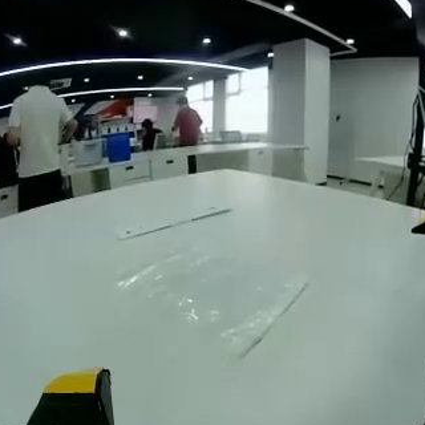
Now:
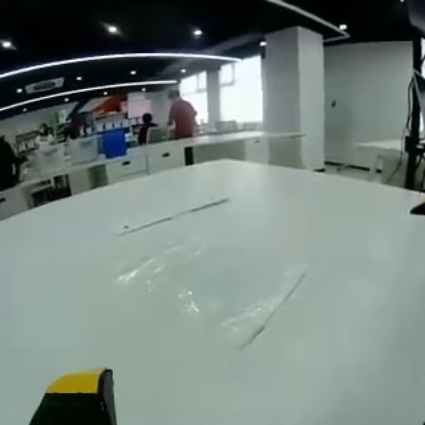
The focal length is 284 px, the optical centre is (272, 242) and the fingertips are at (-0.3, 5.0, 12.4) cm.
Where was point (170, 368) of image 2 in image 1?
[169, 373]
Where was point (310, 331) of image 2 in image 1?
[308, 343]
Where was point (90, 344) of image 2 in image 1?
[89, 344]
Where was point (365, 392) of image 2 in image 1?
[361, 403]
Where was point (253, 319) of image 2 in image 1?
[251, 330]
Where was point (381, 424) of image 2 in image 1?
out of view
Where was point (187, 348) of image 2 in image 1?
[186, 355]
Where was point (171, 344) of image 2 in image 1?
[170, 350]
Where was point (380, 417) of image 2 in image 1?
out of view
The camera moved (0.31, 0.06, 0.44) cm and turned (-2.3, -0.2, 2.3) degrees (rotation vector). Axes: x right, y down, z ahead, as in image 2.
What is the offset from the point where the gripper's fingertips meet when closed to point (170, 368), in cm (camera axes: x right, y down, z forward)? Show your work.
Same point in image 1: (169, 373)
Lens distortion: too large to triangulate
Depth by eye ≈ 23.3 cm
Right of the camera ≈ -9.5 cm
Down from the camera ≈ 11.7 cm
Offset = (right, down, depth) - fingertips = (-9.5, 11.7, 23.3) - (-0.3, 5.0, 12.4) = (-9.2, 6.7, 10.9) cm
Between the fingers? no
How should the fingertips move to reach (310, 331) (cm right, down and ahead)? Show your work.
Same point in image 1: (308, 343)
Lens distortion: small
Without the rotation = (308, 343) rotated by (2.3, 0.2, -2.3) degrees = (312, 329)
Shift in x = 312 - 310 = 2 px, too small to triangulate
Depth by eye ≈ 28.0 cm
Right of the camera ≈ 3.9 cm
Down from the camera ≈ 9.1 cm
Offset = (right, down, depth) - fingertips = (3.9, 9.1, 28.0) - (-0.3, 5.0, 12.4) = (4.2, 4.1, 15.6) cm
Between the fingers? no
